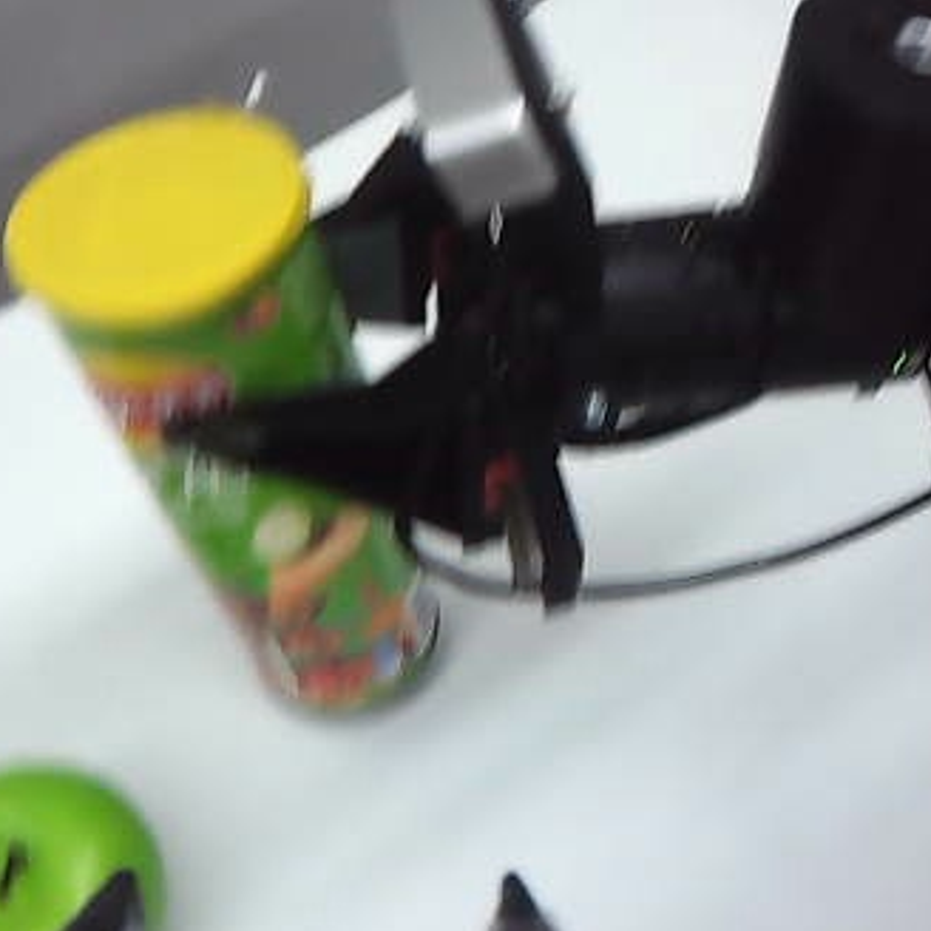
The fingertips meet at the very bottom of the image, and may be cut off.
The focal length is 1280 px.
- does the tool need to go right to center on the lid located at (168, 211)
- no
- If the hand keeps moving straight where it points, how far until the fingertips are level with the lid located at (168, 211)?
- approximately 21.1 cm
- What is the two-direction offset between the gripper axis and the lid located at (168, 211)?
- left 5.4 cm / down 2.3 cm
